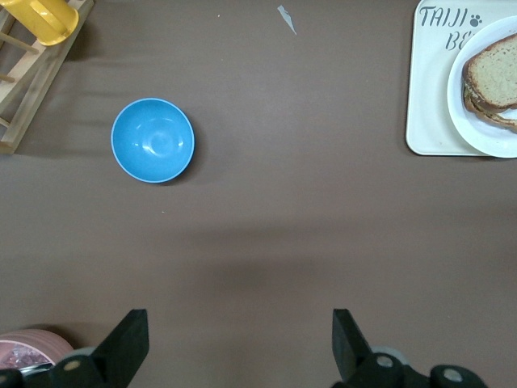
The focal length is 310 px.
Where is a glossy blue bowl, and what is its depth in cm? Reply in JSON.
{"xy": [151, 132], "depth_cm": 53.9}
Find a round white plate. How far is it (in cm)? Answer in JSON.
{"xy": [494, 141], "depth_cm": 53.7}
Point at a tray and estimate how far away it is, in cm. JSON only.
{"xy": [446, 23], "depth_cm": 52.7}
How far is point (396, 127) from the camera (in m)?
0.546
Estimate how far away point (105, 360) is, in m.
0.113
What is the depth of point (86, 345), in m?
0.596
